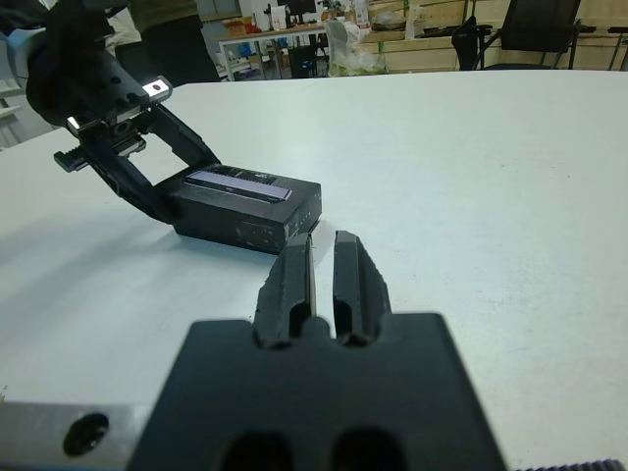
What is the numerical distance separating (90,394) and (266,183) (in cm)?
15.9

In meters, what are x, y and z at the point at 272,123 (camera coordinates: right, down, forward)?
(-0.081, -0.202, 0.456)

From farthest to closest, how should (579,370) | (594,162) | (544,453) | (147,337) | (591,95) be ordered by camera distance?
(591,95)
(594,162)
(147,337)
(579,370)
(544,453)

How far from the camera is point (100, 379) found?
140 millimetres

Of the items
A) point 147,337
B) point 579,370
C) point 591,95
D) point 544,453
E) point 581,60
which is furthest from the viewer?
point 581,60

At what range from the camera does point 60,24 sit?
0.182 metres

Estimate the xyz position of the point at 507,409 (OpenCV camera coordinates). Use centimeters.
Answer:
(7.0, 6.0, 11.0)

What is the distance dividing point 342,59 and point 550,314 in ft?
9.072

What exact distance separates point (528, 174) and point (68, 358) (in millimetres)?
341

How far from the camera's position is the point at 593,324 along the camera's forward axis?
5.22 inches

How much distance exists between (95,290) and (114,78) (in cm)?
15.9

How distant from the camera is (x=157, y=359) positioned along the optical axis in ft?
0.477

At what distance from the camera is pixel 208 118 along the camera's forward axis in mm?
538

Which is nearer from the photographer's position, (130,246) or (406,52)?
(130,246)

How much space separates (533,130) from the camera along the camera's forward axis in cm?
31.1

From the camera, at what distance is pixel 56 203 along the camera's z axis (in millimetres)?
319

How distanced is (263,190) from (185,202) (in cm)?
5.7

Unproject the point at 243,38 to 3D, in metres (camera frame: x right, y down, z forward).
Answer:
(-0.826, -2.194, 2.981)

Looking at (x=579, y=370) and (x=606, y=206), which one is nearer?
(x=579, y=370)

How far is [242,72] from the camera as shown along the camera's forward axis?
147.38 inches

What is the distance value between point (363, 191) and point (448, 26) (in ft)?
9.786

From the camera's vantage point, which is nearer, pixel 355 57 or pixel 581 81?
pixel 581 81

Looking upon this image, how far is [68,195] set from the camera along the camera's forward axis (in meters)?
0.333
